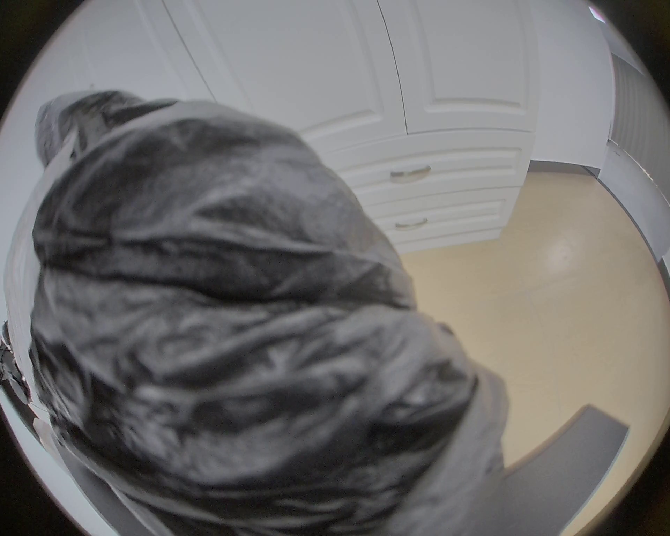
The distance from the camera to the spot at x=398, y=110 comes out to 0.305 m.
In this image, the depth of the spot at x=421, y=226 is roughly 0.575 m.
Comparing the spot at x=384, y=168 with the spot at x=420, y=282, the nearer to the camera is the spot at x=384, y=168.
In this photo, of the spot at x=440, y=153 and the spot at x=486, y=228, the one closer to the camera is the spot at x=440, y=153.
